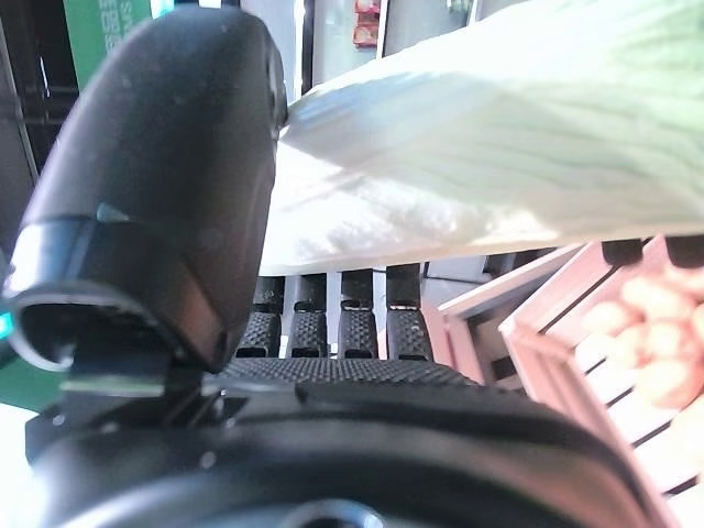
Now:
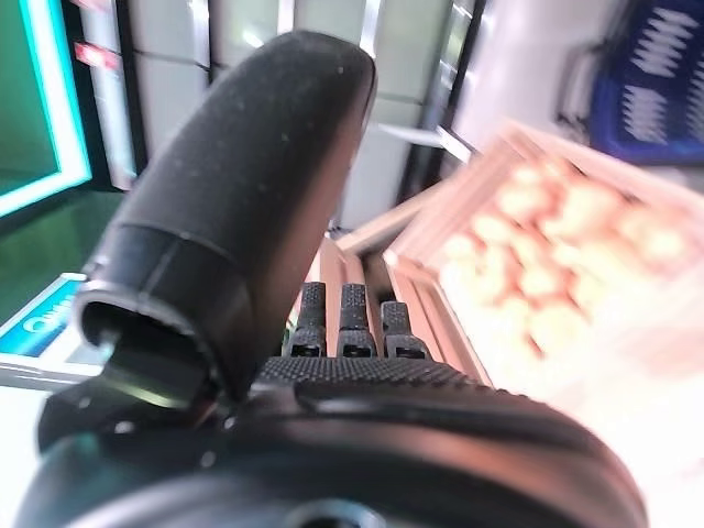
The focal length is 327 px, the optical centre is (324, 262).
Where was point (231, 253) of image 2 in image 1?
on the gripper
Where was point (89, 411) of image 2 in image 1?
on the gripper
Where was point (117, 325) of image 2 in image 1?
on the gripper
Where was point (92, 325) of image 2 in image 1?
on the gripper
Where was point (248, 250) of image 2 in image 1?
on the gripper
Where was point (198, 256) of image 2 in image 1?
on the gripper
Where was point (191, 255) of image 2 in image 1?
on the gripper
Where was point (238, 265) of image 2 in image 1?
on the gripper
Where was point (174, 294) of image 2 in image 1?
on the gripper
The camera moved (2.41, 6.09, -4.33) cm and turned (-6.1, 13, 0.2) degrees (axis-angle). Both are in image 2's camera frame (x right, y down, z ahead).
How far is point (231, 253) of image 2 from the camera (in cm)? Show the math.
Match in image 1: it moves with the camera, so can't triangulate
Depth by eye ≈ 5.4 cm
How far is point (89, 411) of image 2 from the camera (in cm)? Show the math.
Match in image 1: it moves with the camera, so can't triangulate
Depth by eye ≈ 5.0 cm
